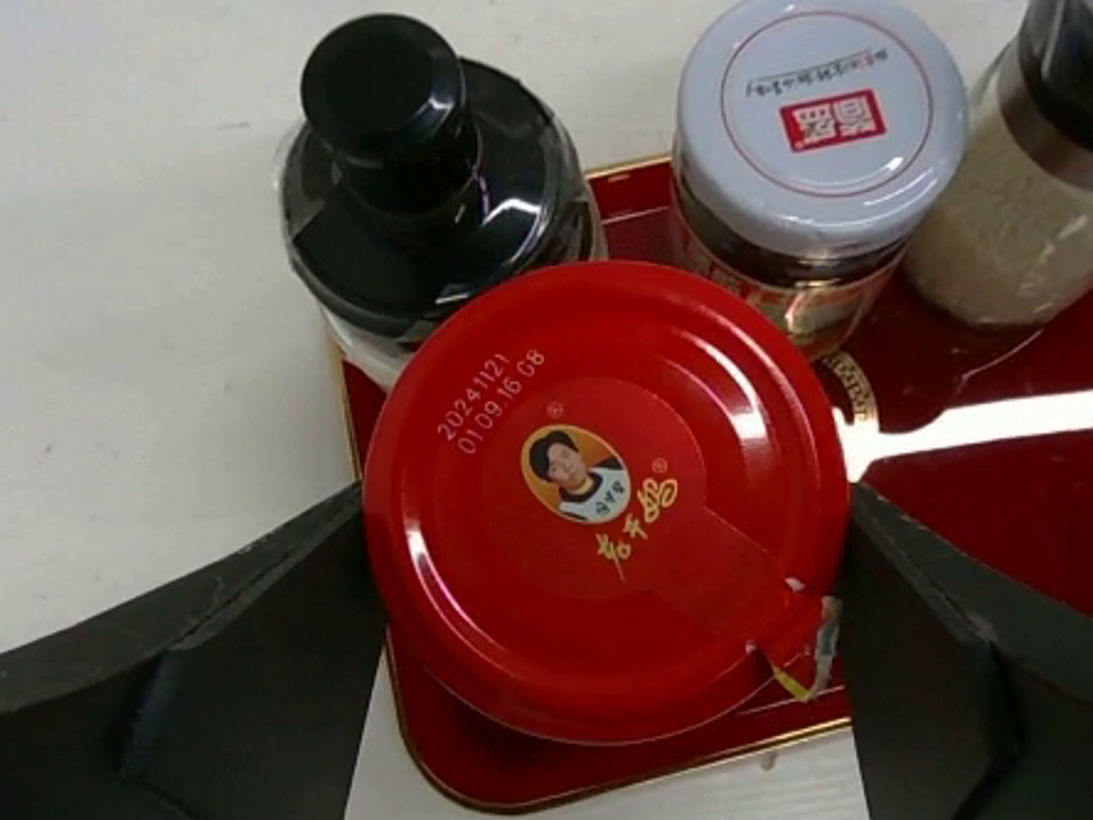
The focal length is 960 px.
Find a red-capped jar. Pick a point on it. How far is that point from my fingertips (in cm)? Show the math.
Where the fingertips would meet: pixel (608, 505), depth ≈ 14.9 cm
Red-capped jar: pixel (611, 488), depth ≈ 12.8 cm
Ahead = object depth - fingertip depth = 12.8 - 14.9 = -2.1 cm
Right of the fingertips ≈ 0.1 cm
Down from the fingertips ≈ -0.5 cm
Distance = √(ahead² + right² + down²) = √((-2.1)² + 0.1² + (-0.5)²) = 2.2 cm
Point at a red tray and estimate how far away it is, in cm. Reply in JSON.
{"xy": [1081, 456], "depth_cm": 27.8}
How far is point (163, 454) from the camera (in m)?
0.278
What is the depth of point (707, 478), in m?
0.129
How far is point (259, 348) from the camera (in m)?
0.287
